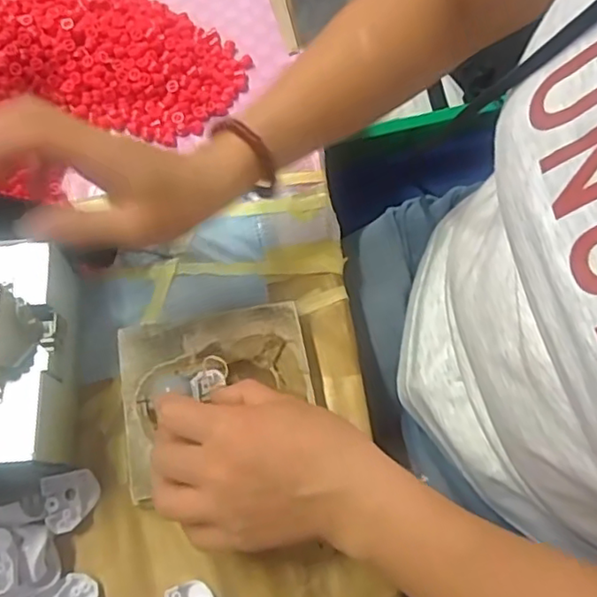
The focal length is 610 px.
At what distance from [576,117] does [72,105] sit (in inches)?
14.63

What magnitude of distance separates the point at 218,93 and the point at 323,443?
291 mm

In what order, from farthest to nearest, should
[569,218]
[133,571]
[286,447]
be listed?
[133,571]
[286,447]
[569,218]

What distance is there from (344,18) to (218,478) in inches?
10.36

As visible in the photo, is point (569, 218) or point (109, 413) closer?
point (569, 218)

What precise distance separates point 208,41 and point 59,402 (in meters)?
0.30

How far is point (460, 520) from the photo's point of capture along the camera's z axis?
0.29 meters

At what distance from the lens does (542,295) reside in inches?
9.24

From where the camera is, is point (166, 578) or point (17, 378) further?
point (166, 578)

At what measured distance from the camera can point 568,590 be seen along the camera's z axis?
276 millimetres

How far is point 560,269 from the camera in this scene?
0.724 feet

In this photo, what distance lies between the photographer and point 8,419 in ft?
1.02

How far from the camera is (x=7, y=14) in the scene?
0.46m

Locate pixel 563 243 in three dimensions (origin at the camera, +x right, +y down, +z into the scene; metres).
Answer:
(0.092, -0.020, 0.219)

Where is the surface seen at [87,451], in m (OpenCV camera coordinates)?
(-0.133, 0.095, 0.379)

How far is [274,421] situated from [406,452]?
7.99 inches

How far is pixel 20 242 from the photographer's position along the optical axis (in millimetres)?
342

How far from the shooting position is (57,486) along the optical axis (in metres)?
0.36

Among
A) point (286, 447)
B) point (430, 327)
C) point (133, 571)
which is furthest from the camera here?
point (430, 327)

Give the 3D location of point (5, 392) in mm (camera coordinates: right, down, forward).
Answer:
(-155, 49, 313)

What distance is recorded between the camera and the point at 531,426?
0.30m

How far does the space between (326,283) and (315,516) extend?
17.0 cm
